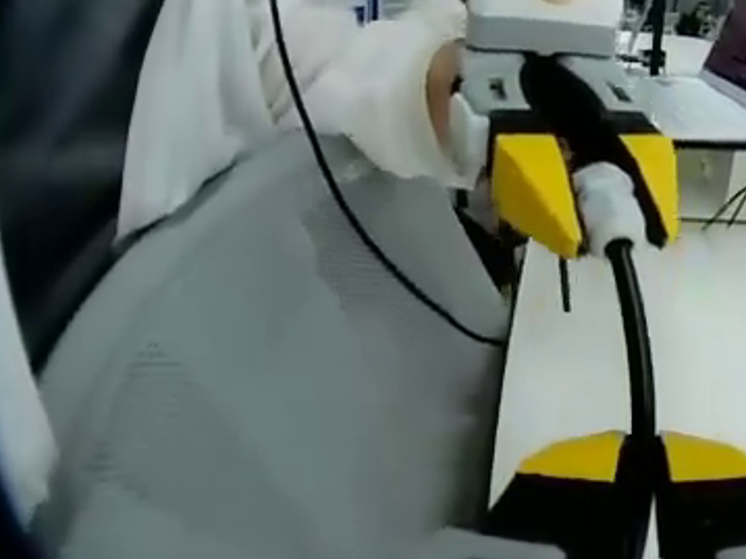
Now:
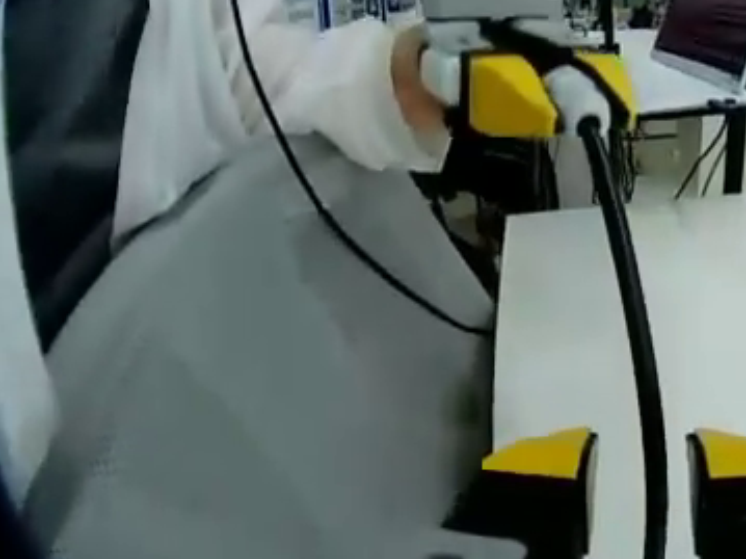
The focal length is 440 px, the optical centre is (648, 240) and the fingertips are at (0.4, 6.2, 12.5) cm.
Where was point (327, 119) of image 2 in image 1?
[358, 123]
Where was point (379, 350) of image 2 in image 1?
[389, 358]
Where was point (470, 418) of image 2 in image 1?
[475, 428]
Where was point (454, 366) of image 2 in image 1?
[463, 375]
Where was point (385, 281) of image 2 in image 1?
[401, 284]
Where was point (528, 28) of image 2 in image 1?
[576, 68]
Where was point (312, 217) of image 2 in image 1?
[334, 213]
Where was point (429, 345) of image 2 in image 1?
[439, 352]
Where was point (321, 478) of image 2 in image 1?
[320, 485]
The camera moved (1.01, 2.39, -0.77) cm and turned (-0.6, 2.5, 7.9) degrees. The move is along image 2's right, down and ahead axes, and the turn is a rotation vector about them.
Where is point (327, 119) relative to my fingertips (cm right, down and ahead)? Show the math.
Match in image 1: (358, 123)
Lens distortion: too large to triangulate
Depth ≈ 21.8 cm
Right of the camera ≈ -20.6 cm
Down from the camera ≈ -7.7 cm
Offset = (right, down, depth) - fingertips = (-20.6, -7.7, 21.8) - (0.4, 6.2, 12.5) = (-21.0, -13.9, 9.3) cm
Between the fingers? no
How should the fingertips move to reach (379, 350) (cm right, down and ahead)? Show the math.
Match in image 1: (389, 358)
Lens distortion: too large to triangulate
Depth ≈ 24.6 cm
Right of the camera ≈ -17.9 cm
Down from the camera ≈ 7.3 cm
Offset = (right, down, depth) - fingertips = (-17.9, 7.3, 24.6) - (0.4, 6.2, 12.5) = (-18.3, 1.1, 12.1) cm
Between the fingers? no
